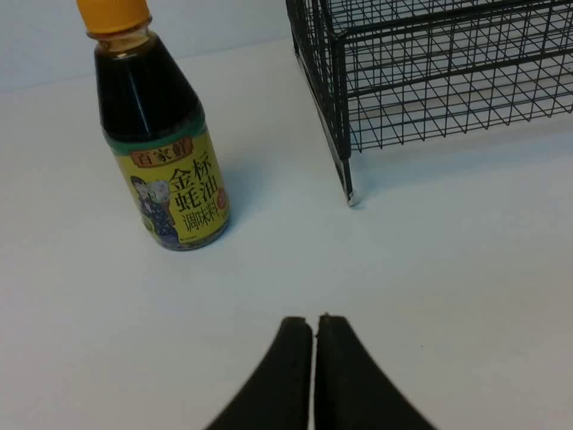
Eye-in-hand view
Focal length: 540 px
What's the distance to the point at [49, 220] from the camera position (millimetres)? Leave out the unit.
399
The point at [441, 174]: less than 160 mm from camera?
no
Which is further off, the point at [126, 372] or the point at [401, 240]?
point at [401, 240]
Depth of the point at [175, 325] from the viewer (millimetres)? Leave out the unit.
308
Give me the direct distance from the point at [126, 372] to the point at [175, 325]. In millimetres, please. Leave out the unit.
36
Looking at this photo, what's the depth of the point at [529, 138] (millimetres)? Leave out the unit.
394
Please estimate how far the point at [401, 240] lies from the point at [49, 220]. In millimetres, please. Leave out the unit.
253
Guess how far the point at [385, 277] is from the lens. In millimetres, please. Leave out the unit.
312
